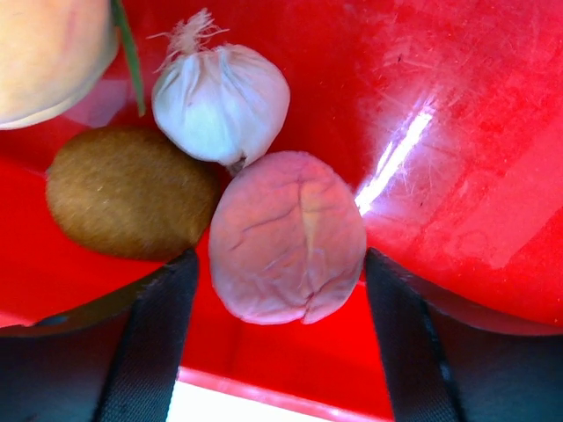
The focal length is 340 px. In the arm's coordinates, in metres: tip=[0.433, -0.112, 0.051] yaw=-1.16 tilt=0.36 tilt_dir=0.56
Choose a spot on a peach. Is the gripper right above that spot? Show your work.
Peach: at (48, 53)
Spot straight below the gripper: (279, 250)
Error right in the image ≈ -0.058 m
Error up in the image ≈ 0.082 m
Image right, in the arm's axes = (cos(yaw), sin(yaw)) = (cos(-1.16), sin(-1.16)) = (0.399, -0.917)
Image up, in the arm's axes = (-sin(yaw), cos(yaw)) = (0.917, 0.399)
Move = error right * image right + error up * image up = -0.058 * (0.399, -0.917) + 0.082 * (0.917, 0.399) = (0.052, 0.086) m
Target = tip + move = (0.433, -0.112) + (0.052, 0.086) = (0.485, -0.026) m
Distance to move = sqrt(0.052^2 + 0.086^2) = 0.100 m
Lined up (within 0.02 m)? 0.100 >= 0.02, so no
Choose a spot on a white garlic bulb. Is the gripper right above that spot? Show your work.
White garlic bulb: at (221, 100)
Spot straight below the gripper: (279, 250)
Error right in the image ≈ -0.017 m
Error up in the image ≈ 0.065 m
Image right, in the arm's axes = (cos(yaw), sin(yaw)) = (cos(-1.16), sin(-1.16)) = (0.399, -0.917)
Image up, in the arm's axes = (-sin(yaw), cos(yaw)) = (0.917, 0.399)
Move = error right * image right + error up * image up = -0.017 * (0.399, -0.917) + 0.065 * (0.917, 0.399) = (0.053, 0.042) m
Target = tip + move = (0.433, -0.112) + (0.053, 0.042) = (0.486, -0.070) m
Distance to move = sqrt(0.053^2 + 0.042^2) = 0.068 m
Lined up (within 0.02 m)? 0.068 >= 0.02, so no
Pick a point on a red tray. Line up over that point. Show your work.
Red tray: at (457, 158)
Spot straight below the gripper: (279, 250)
Error right in the image ≈ 0.079 m
Error up in the image ≈ 0.032 m
Image right, in the arm's axes = (cos(yaw), sin(yaw)) = (cos(-1.16), sin(-1.16)) = (0.399, -0.917)
Image up, in the arm's axes = (-sin(yaw), cos(yaw)) = (0.917, 0.399)
Move = error right * image right + error up * image up = 0.079 * (0.399, -0.917) + 0.032 * (0.917, 0.399) = (0.061, -0.060) m
Target = tip + move = (0.433, -0.112) + (0.061, -0.060) = (0.494, -0.172) m
Distance to move = sqrt(0.061^2 + (-0.060)^2) = 0.086 m
Already lined up (within 0.02 m)? 0.086 >= 0.02, so no
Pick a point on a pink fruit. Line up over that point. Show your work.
Pink fruit: at (286, 238)
Spot straight below the gripper: (279, 250)
Error right in the image ≈ 0.005 m
Error up in the image ≈ 0.023 m
Image right, in the arm's axes = (cos(yaw), sin(yaw)) = (cos(-1.16), sin(-1.16)) = (0.399, -0.917)
Image up, in the arm's axes = (-sin(yaw), cos(yaw)) = (0.917, 0.399)
Move = error right * image right + error up * image up = 0.005 * (0.399, -0.917) + 0.023 * (0.917, 0.399) = (0.023, 0.005) m
Target = tip + move = (0.433, -0.112) + (0.023, 0.005) = (0.456, -0.107) m
Distance to move = sqrt(0.023^2 + 0.005^2) = 0.024 m
Already lined up (within 0.02 m)? 0.024 >= 0.02, so no
